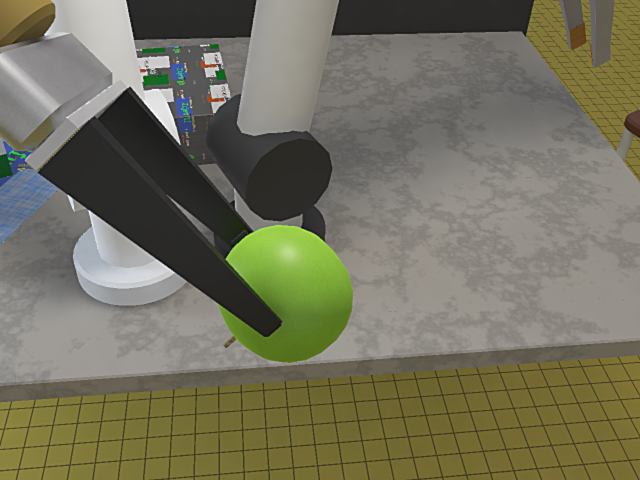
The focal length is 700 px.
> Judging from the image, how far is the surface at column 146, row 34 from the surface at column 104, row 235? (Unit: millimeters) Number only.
666
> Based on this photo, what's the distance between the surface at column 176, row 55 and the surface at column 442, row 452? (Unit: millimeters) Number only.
983
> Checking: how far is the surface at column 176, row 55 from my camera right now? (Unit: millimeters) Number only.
1074
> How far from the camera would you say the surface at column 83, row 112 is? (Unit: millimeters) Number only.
268
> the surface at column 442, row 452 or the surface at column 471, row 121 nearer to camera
surface at column 471, row 121
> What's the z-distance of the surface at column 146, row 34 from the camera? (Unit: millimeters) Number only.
1292
